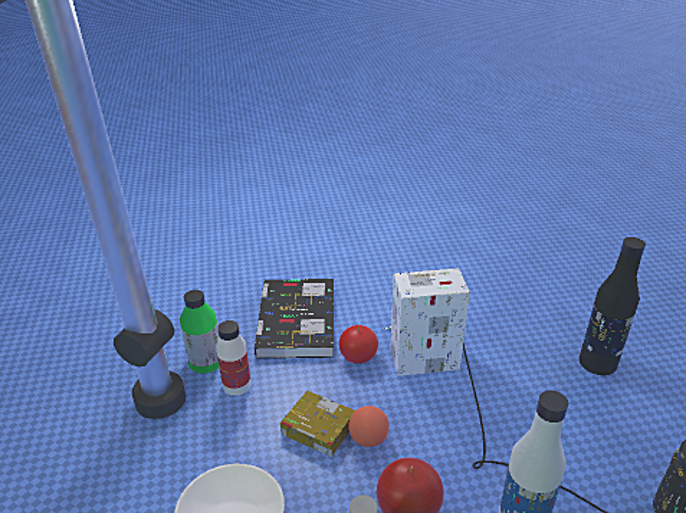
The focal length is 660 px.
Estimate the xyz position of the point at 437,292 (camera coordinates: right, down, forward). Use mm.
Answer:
(138, 53, 951)

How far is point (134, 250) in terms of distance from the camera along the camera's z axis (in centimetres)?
82.9

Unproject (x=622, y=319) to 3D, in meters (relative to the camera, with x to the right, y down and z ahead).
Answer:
(0.412, 0.094, 0.959)

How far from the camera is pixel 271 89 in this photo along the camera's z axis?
2075 millimetres

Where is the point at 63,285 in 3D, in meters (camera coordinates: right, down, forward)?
(-0.524, 0.055, 1.239)

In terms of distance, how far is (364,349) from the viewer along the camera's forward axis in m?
1.019

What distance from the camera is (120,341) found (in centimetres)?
89.0

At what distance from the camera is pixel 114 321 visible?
1.150m

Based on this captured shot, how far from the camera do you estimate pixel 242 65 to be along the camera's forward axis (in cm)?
226.9

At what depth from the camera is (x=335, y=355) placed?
1070mm

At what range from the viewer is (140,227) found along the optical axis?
4.614 feet

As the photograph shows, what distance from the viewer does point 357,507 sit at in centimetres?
68.7
